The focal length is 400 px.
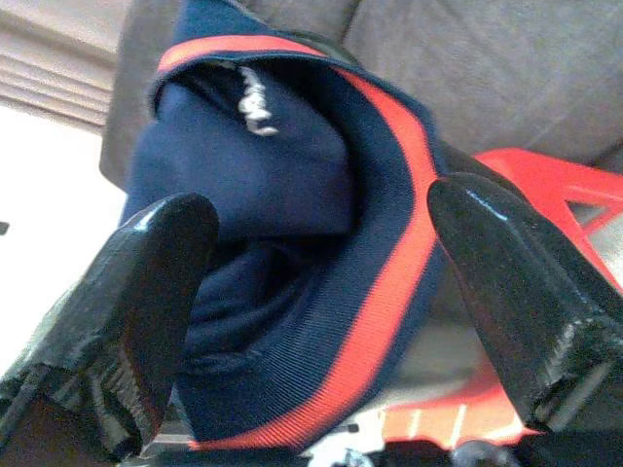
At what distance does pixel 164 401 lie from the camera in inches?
2.99

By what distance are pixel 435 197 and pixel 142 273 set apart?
0.071m

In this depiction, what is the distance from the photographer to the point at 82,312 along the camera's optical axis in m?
0.059

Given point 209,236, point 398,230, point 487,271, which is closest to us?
point 487,271

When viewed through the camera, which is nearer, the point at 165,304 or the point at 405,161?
the point at 165,304

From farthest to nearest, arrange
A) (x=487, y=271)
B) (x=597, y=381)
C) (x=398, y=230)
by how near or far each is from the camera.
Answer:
(x=398, y=230) > (x=487, y=271) > (x=597, y=381)

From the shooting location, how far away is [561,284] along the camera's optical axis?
0.201ft

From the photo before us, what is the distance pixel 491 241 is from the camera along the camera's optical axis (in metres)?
0.078

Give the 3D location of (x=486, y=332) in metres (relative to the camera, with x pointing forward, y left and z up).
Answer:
(0.080, -0.035, -0.020)

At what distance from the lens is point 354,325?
0.389 ft

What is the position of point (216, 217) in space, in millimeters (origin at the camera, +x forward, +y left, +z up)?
(108, 26, 4)

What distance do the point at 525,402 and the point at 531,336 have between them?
0.012m

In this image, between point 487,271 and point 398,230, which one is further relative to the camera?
point 398,230

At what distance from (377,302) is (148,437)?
7.3cm

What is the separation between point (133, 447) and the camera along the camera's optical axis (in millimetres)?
67

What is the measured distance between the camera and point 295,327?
127mm

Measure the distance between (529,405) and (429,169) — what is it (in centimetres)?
7.5

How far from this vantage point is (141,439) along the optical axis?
68 millimetres

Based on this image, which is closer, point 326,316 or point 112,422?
point 112,422

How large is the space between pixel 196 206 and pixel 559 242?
0.075 m

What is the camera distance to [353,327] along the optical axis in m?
0.118

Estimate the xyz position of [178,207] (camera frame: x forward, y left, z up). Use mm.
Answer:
(86, 29, 5)
